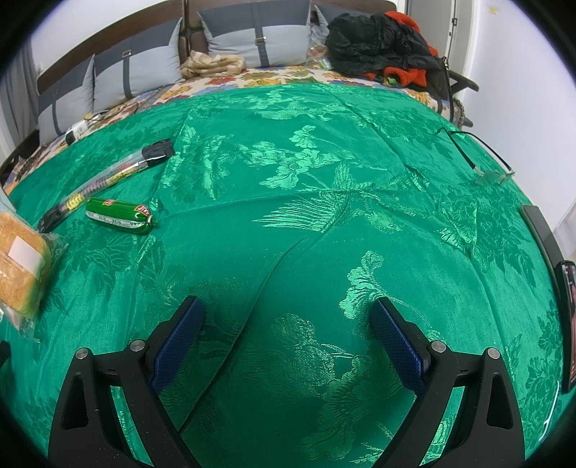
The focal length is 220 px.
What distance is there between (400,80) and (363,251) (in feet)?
3.21

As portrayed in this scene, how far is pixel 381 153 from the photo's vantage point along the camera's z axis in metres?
0.21

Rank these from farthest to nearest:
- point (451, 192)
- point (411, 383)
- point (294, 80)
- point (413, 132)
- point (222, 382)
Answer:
point (294, 80), point (413, 132), point (451, 192), point (222, 382), point (411, 383)

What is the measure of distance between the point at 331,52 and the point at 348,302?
112.6 cm

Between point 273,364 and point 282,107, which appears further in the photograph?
point 282,107

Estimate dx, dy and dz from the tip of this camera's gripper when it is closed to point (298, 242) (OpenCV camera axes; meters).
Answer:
(0.007, -0.034, 0.011)

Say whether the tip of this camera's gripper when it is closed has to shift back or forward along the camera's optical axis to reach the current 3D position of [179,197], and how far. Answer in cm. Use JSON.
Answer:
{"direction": "forward", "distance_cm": 3.9}

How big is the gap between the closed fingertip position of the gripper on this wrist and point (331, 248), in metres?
0.04

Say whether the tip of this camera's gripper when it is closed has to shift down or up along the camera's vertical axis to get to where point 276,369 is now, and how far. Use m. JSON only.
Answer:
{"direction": "down", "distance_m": 0.028}

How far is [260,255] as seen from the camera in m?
0.14

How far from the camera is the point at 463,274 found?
0.12 m

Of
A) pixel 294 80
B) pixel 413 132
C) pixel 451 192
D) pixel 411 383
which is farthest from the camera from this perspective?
pixel 294 80

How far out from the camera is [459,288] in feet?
0.38

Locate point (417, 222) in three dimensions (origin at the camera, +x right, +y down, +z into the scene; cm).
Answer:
(10.2, -1.2, 15.0)

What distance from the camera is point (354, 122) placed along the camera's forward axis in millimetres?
258

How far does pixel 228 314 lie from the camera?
112 millimetres

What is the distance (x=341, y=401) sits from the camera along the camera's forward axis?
84 millimetres

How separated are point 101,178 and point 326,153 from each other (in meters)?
0.25

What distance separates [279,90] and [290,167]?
0.27 m

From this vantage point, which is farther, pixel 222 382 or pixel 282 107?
pixel 282 107

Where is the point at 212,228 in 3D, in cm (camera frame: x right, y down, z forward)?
(-5.0, -0.7, 14.8)

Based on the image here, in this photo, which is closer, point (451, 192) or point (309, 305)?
point (309, 305)

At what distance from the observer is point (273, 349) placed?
0.10m

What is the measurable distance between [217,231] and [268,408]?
113mm

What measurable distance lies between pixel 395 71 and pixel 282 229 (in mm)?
981

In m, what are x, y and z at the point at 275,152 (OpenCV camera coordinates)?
(-0.009, -0.083, 0.206)

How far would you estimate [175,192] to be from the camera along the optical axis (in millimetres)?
173
